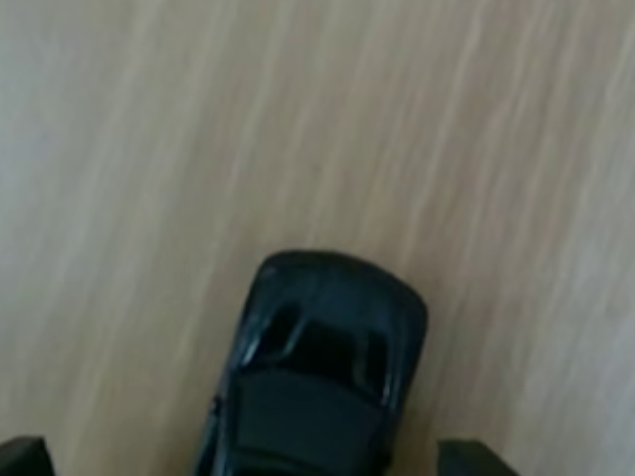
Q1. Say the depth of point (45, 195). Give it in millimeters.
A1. ~137 mm

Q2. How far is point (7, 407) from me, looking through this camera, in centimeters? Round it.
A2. ~14 cm

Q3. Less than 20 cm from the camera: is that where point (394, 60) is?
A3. yes

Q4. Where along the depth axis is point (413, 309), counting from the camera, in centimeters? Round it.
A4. ~12 cm

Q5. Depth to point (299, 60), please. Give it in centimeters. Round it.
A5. ~14 cm

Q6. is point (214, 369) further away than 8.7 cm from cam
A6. yes

